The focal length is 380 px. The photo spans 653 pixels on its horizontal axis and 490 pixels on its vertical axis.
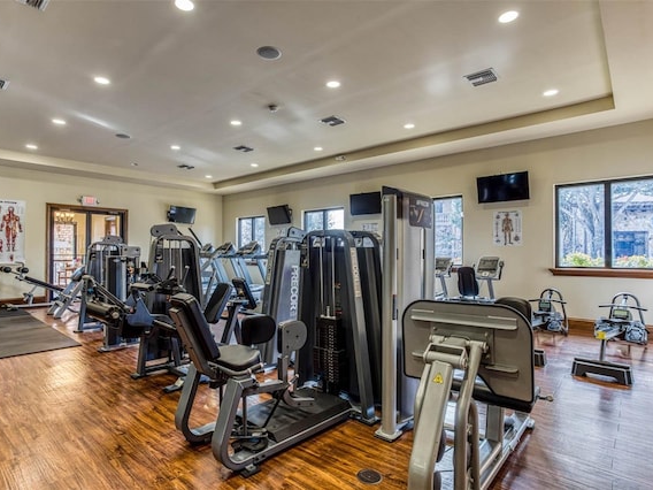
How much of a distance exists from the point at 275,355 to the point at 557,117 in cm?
500

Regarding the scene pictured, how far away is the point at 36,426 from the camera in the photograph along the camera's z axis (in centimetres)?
285

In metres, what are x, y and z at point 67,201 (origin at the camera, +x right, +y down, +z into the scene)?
(-6.19, -1.03, 8.91)

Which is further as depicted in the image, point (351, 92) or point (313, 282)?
point (351, 92)

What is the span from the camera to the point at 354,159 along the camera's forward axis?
779 cm

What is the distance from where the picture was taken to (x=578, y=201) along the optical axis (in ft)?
20.2

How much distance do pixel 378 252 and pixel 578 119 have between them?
13.4 ft

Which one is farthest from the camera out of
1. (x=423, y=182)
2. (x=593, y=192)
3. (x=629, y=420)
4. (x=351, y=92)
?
(x=423, y=182)

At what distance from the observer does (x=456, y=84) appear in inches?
182

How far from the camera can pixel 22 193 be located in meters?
8.27

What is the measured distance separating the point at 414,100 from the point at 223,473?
4686mm

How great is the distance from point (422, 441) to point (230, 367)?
1218 mm

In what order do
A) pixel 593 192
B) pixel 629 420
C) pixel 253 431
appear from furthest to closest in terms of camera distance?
pixel 593 192
pixel 629 420
pixel 253 431

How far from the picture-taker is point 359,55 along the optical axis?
389 cm

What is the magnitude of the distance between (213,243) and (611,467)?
430 inches

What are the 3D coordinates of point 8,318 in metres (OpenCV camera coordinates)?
(-5.95, 1.37, 6.94)

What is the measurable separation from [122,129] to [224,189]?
4737mm

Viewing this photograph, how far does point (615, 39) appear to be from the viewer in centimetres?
344

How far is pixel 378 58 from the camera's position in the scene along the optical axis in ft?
12.9

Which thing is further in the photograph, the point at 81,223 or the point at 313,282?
the point at 81,223

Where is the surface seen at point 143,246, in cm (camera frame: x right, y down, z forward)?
(-499, 5, 1022)

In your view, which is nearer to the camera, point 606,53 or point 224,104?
point 606,53

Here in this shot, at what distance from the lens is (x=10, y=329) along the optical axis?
603 cm
